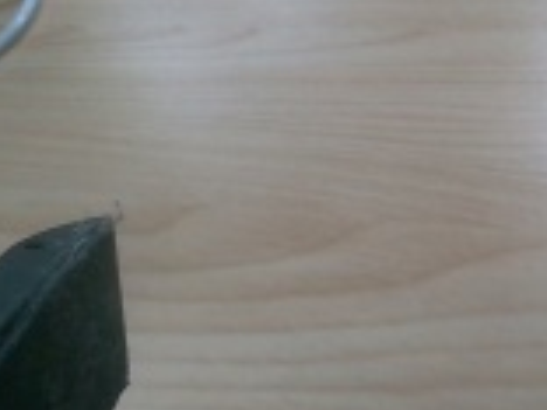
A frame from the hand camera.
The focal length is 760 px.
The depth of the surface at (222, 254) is 0.22 m.
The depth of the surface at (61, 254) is 0.09 m.
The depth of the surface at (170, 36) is 0.31 m.
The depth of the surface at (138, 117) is 0.27 m.
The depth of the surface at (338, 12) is 0.30 m.
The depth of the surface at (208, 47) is 0.30 m.
